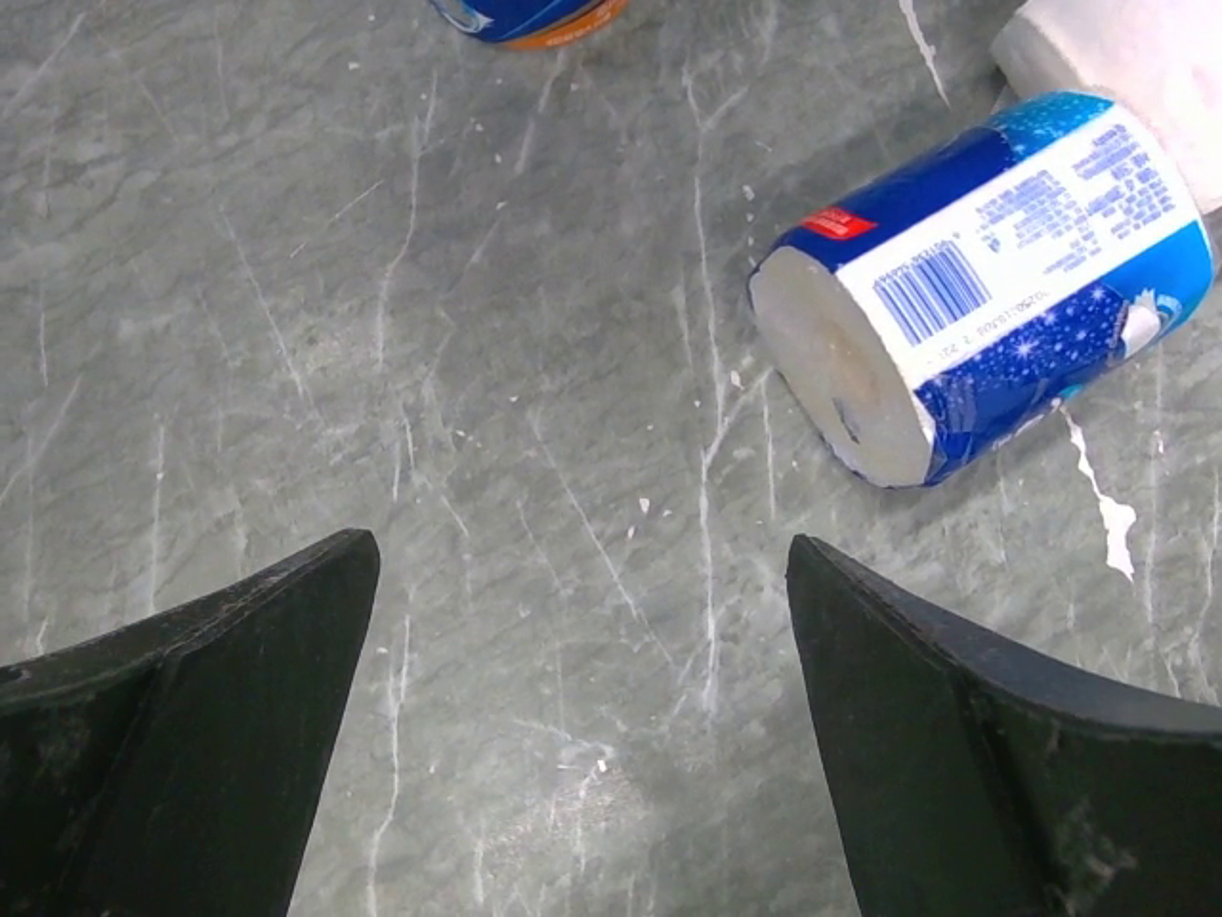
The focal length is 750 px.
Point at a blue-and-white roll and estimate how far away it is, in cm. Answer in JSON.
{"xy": [940, 306], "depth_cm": 22.4}
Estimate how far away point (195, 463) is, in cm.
31.3
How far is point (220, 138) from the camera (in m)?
0.319
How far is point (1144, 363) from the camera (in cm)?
33.5
